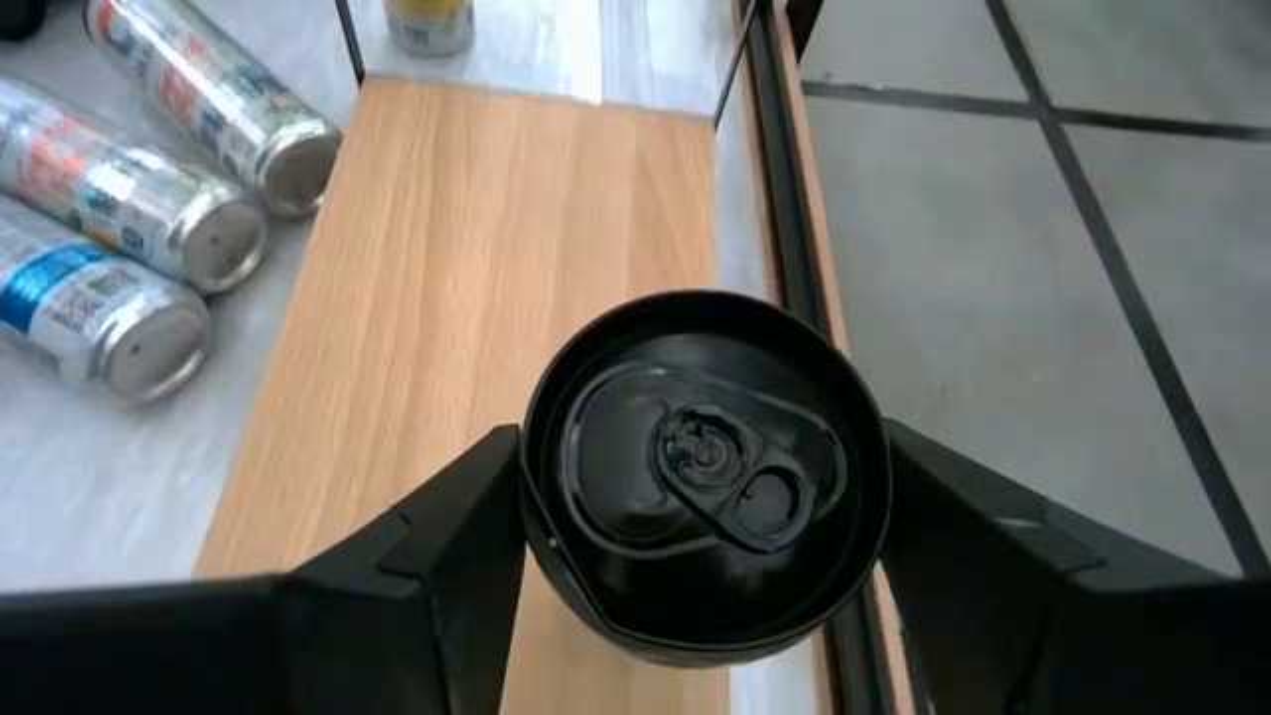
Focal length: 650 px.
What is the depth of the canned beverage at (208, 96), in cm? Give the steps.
Actual size ≈ 5.1 cm
Edge pixels: (181, 127), (248, 54)
Size in the image = √((248 - 181)² + (127 - 54)²) = 99 px
Depth = focal length × actual size / size in the image = 650 × 5.1 / 99 = 33.5 cm
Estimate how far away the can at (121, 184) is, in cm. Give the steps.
Actual size ≈ 4.7 cm
Edge pixels: (95, 238), (141, 145)
Size in the image = √((141 - 95)² + (238 - 145)²) = 104 px
Depth = focal length × actual size / size in the image = 650 × 4.7 / 104 = 29.4 cm
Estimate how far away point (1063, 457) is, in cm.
133.6
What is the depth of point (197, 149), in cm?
35.9
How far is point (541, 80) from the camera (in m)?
0.438
